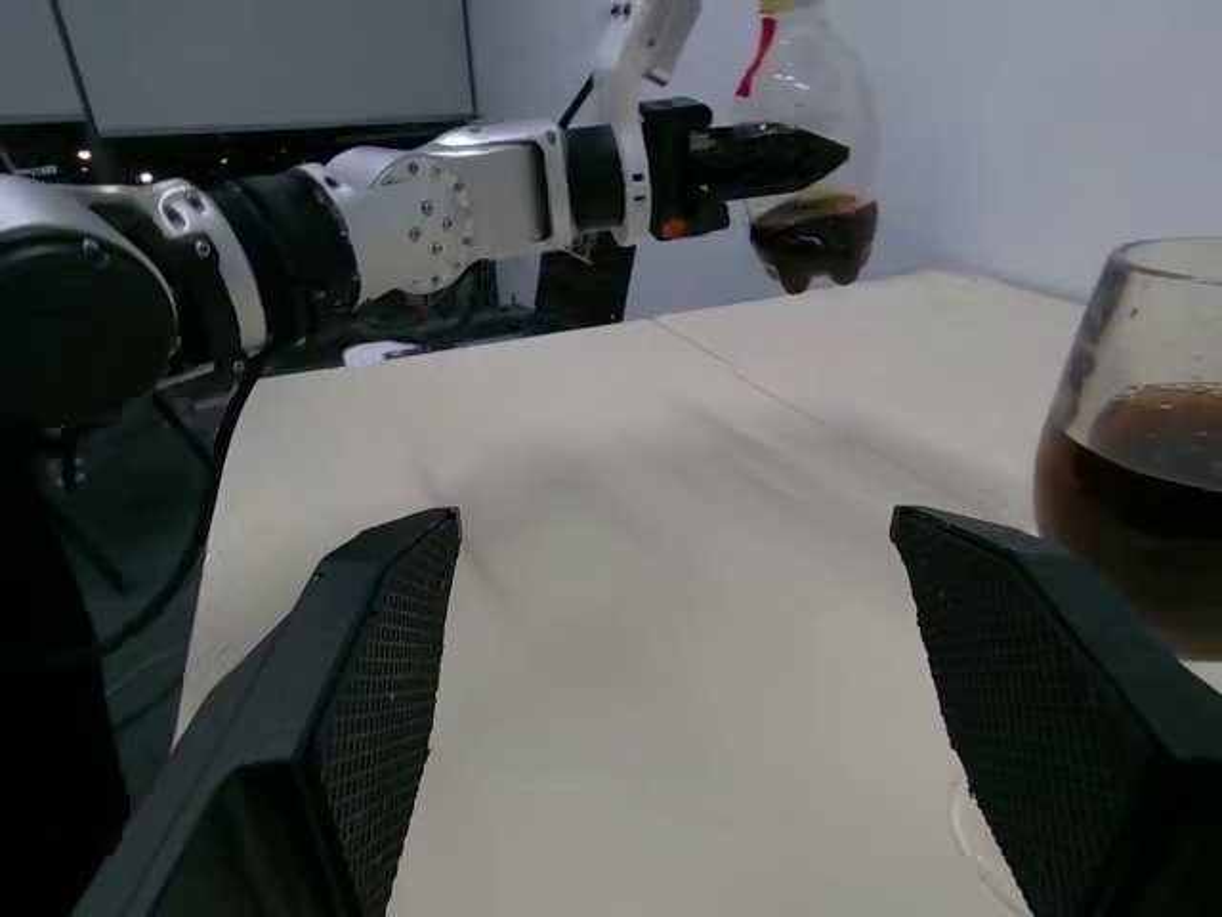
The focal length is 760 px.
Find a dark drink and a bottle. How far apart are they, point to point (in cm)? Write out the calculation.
Dark drink: at (808, 239), depth: about 39.1 cm
Bottle: at (808, 85), depth: about 35.5 cm
Gap in the image plane: about 6.4 cm
Depth gap = 39.1 - 35.5 = 3.6 cm
Total distance = sqrt(gap in the image plane^2 + depth gap^2) = sqrt(6.4^2 + 3.6^2) = 7.3 cm
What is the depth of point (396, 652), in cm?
7.6
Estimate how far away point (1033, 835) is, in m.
0.071
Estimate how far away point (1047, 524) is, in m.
0.161
